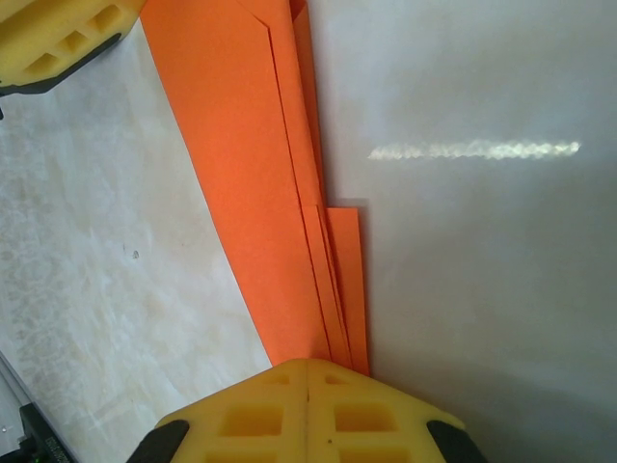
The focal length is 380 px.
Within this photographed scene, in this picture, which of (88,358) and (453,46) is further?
(88,358)

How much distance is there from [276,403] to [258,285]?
31 mm

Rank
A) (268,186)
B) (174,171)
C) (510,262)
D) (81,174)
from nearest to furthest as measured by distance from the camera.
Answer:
1. (510,262)
2. (268,186)
3. (174,171)
4. (81,174)

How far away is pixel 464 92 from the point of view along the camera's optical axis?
0.06 meters

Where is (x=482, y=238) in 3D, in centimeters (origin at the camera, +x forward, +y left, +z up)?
(6.2, -2.9, -0.1)

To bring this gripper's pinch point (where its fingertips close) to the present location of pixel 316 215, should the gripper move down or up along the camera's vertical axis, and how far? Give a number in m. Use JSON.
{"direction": "up", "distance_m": 0.039}

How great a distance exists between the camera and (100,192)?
0.16 meters

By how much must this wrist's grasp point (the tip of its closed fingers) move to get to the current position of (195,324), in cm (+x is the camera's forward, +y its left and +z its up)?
(3.4, 3.9, 0.5)

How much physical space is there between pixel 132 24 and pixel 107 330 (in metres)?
0.14

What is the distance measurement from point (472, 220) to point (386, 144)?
0.069 feet

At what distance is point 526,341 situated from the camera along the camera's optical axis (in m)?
0.06

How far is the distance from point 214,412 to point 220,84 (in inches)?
2.70

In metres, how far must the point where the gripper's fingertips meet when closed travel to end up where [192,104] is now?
0.07

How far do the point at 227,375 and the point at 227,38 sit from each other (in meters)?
0.10

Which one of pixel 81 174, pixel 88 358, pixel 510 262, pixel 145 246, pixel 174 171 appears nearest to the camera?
pixel 510 262

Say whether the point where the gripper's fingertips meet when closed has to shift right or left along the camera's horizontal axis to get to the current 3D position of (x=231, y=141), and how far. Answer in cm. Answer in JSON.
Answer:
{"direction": "left", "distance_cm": 1.9}

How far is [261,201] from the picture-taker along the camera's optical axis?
0.09m

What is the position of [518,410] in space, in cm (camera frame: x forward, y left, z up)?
(6.3, -3.5, -2.9)

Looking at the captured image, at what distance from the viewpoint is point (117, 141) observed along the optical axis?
0.468 feet

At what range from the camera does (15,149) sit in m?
0.24

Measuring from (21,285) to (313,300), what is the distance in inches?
12.37

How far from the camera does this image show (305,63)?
0.243 ft

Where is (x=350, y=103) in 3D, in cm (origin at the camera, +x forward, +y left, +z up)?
(7.4, -0.8, 2.6)

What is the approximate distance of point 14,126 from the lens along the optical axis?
0.763ft

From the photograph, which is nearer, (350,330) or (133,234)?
(350,330)

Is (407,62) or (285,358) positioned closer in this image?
(407,62)

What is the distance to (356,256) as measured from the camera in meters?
0.07
